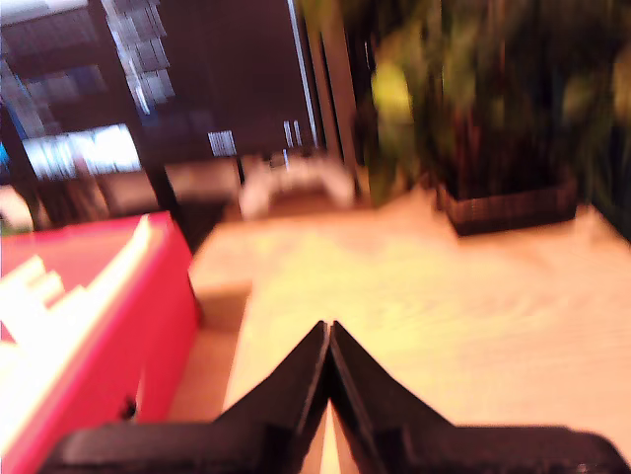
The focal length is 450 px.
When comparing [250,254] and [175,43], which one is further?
[250,254]

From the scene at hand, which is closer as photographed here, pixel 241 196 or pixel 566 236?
pixel 566 236

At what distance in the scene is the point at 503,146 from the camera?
0.500 metres

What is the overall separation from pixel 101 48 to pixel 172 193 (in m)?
0.240

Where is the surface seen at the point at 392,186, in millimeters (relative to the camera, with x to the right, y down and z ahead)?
(90, -64, 565)

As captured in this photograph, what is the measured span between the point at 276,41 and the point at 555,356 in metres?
0.359

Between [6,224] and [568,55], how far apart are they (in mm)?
781

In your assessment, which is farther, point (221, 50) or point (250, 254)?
point (250, 254)

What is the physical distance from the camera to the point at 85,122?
504 millimetres

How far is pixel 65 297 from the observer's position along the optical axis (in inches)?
12.52

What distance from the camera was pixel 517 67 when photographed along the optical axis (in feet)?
1.317

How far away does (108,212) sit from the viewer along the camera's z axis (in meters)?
0.714

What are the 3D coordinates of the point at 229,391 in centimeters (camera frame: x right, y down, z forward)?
(-7.3, 12.3, 35.7)

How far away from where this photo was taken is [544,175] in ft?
1.660

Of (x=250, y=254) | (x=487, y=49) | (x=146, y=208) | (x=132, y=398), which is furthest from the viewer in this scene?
(x=146, y=208)

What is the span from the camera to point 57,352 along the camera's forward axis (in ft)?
0.864

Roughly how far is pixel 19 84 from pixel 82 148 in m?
0.091

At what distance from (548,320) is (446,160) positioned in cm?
21.0

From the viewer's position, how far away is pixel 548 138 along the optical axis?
0.483 metres

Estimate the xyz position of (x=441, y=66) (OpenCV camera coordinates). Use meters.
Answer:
(0.105, -0.150, 0.396)

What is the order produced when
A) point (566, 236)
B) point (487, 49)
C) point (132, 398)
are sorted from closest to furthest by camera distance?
point (132, 398) → point (487, 49) → point (566, 236)

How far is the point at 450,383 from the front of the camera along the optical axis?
323 millimetres

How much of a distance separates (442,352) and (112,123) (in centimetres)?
41.6
